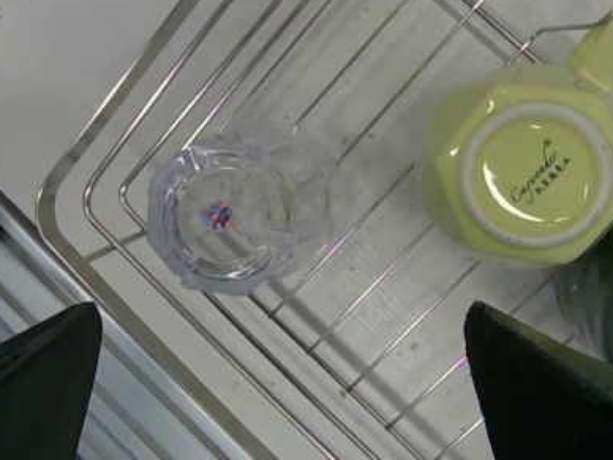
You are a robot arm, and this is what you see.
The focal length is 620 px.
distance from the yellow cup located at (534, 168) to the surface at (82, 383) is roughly 15.5 cm
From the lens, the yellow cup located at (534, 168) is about 20.8 cm away.
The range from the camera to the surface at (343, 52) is 35.1 cm.
